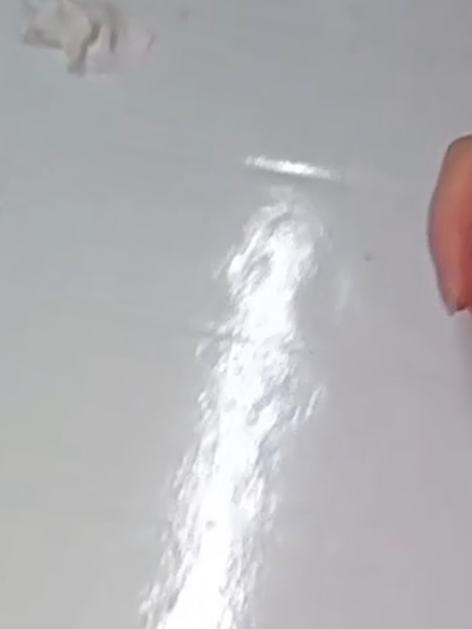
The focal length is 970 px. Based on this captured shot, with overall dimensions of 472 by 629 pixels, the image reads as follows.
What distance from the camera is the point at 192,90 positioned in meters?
0.392

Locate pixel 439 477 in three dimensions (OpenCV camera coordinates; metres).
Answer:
(0.069, 0.055, 0.330)

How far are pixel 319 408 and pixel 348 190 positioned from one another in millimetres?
83

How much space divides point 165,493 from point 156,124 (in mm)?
147

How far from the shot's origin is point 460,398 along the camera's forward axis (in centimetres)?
33.5

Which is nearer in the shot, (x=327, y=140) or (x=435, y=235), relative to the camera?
(x=435, y=235)

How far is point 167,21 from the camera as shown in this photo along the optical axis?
393 mm

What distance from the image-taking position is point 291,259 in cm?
35.8

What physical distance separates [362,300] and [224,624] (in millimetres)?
119

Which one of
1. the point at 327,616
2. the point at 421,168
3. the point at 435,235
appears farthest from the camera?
the point at 421,168

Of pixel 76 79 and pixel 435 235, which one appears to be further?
pixel 76 79

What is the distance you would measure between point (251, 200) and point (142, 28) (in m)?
0.089

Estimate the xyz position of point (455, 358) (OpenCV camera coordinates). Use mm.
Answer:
(77, 15, 340)

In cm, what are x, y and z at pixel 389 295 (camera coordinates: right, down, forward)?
(5.6, -0.7, 35.2)

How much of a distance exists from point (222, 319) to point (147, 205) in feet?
0.194

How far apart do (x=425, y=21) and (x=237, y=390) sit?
183mm

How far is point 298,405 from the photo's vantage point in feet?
1.125

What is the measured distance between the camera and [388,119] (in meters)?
0.391

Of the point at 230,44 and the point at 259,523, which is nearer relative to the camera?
the point at 259,523

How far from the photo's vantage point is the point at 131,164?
387mm

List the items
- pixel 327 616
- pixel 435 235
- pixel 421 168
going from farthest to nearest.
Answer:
pixel 421 168 → pixel 327 616 → pixel 435 235

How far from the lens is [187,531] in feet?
1.111

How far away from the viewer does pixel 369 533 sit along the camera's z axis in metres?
0.330
